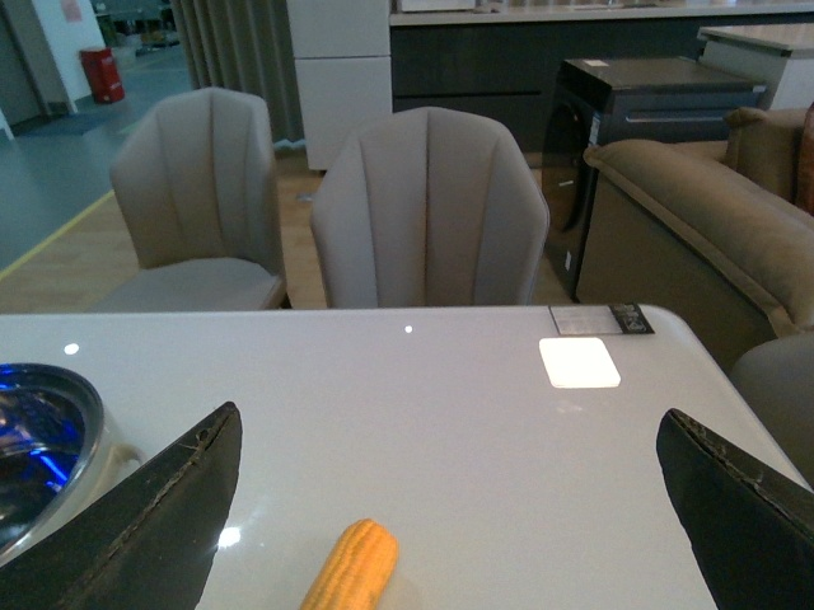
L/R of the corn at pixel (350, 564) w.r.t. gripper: left
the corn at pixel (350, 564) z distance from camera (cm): 37.3
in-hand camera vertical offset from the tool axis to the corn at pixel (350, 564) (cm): down 28.0
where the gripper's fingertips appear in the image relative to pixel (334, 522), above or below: above
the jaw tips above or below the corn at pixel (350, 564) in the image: above
